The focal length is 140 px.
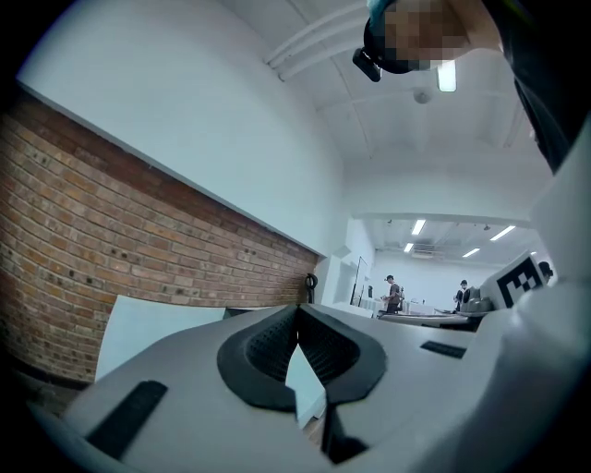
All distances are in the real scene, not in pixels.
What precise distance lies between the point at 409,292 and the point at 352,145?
6.319 metres

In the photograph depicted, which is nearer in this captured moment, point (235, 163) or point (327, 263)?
point (235, 163)

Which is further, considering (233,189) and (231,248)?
(231,248)

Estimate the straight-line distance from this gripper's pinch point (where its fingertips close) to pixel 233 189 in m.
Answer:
0.807

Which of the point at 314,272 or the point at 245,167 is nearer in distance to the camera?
the point at 245,167

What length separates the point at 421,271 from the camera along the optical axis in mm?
4836

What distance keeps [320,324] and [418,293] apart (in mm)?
7321

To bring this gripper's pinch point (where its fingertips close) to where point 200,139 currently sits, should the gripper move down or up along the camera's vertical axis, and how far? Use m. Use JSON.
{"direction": "up", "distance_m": 0.559}

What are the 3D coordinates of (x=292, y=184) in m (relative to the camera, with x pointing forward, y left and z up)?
(1.167, 0.033, 0.452)

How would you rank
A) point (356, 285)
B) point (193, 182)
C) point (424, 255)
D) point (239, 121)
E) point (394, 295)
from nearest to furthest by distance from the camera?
point (193, 182)
point (239, 121)
point (356, 285)
point (394, 295)
point (424, 255)

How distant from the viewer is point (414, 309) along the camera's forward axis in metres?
4.314

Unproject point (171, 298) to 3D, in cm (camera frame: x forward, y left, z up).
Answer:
(58.7, 69.8, -35.1)

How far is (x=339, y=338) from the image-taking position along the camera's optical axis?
0.215 feet

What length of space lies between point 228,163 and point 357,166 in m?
2.152

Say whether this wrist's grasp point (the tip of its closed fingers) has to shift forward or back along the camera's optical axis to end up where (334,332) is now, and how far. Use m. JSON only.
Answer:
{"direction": "back", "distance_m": 0.041}

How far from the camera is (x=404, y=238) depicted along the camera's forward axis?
4.583 metres

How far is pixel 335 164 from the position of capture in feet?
6.293

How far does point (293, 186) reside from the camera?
46.49 inches

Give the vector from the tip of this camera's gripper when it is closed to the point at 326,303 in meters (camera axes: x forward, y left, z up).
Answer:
(1.654, -0.405, -0.861)

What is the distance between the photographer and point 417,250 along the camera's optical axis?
16.129 feet

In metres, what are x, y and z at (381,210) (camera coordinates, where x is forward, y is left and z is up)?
(1.672, -1.142, 0.348)

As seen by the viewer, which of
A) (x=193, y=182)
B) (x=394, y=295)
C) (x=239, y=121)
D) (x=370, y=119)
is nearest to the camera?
(x=193, y=182)

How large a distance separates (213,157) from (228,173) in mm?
119

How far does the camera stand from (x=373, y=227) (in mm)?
4350

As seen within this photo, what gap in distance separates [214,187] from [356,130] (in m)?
2.011

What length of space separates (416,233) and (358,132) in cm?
340.8

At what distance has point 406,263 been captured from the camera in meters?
5.257
